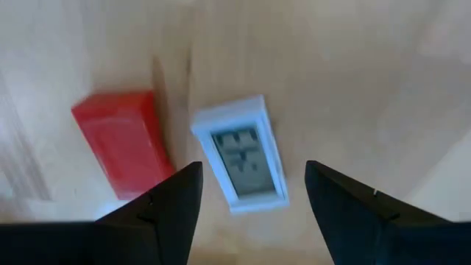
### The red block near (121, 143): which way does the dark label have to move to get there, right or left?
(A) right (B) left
B

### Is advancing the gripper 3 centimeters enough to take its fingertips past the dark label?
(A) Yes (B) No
A

